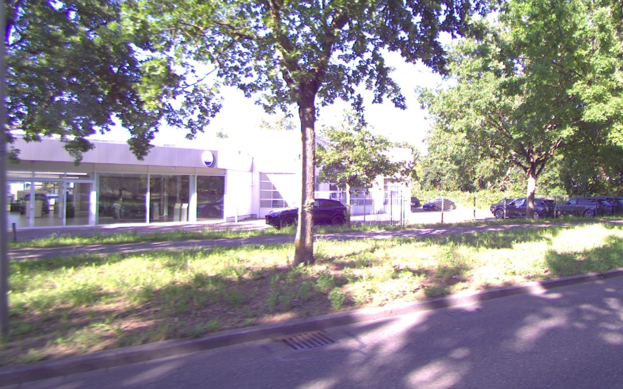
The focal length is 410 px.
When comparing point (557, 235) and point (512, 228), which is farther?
point (512, 228)

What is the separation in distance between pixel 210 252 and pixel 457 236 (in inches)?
265

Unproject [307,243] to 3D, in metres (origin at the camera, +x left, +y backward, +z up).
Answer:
(0.07, -7.65, -0.85)

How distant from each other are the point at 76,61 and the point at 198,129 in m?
3.41

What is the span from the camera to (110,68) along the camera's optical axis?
1112cm

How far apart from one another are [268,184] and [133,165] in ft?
41.7

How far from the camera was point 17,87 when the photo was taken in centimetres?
1011

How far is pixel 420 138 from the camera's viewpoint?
2432cm

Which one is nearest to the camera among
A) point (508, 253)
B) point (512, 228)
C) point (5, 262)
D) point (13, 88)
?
point (5, 262)

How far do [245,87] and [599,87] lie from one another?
9228mm

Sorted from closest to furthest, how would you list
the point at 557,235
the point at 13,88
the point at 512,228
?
the point at 13,88 → the point at 557,235 → the point at 512,228

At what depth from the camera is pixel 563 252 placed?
866cm

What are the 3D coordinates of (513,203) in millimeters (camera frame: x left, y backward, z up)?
(-15822, -31172, -644)

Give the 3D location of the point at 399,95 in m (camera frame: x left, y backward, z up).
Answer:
(-2.04, -9.33, 2.17)

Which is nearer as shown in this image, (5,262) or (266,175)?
(5,262)

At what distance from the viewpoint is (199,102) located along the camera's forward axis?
9.45m

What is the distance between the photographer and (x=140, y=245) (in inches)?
406

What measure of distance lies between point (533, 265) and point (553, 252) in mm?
1187

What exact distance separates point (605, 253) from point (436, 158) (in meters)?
12.4

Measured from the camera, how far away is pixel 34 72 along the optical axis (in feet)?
32.6

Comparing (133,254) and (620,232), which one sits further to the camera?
(620,232)

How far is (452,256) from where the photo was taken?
8.44 meters

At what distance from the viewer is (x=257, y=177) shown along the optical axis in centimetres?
3246
